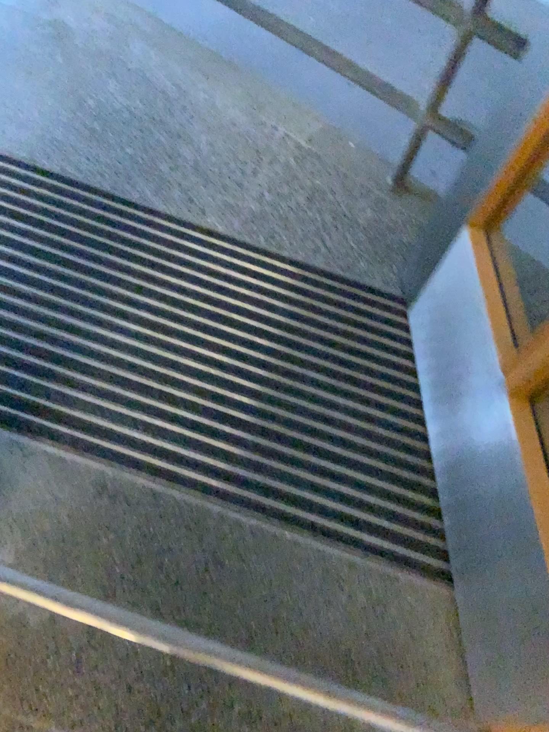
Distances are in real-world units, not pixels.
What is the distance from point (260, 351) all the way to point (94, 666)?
685mm

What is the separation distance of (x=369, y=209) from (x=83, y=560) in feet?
3.68

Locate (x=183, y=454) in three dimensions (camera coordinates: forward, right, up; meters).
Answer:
(1.20, -0.18, -0.19)

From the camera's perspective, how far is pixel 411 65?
11.9ft

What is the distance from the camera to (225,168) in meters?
1.63

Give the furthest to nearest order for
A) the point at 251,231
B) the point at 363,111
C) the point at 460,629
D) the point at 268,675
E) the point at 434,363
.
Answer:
the point at 363,111 → the point at 251,231 → the point at 434,363 → the point at 460,629 → the point at 268,675

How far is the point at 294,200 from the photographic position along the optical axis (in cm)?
161

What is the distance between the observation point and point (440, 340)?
4.19ft

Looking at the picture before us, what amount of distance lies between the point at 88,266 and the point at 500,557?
104cm

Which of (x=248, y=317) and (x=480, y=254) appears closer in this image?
(x=480, y=254)

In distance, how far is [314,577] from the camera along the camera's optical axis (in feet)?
3.71

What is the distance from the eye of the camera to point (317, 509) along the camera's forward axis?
1.20m

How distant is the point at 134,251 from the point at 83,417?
0.44m

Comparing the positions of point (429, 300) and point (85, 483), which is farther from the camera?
point (429, 300)

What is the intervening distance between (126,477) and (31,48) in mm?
1319

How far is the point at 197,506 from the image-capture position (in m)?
1.16

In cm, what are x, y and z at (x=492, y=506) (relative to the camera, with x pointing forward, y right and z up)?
(102, 37, -25)

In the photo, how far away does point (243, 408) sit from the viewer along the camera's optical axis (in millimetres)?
1277

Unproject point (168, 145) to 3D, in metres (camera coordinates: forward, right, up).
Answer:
(1.63, -0.28, 0.57)

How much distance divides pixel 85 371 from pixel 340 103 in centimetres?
262

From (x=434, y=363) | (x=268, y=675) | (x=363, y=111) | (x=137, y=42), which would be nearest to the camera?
(x=268, y=675)

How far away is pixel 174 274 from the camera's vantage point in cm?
142
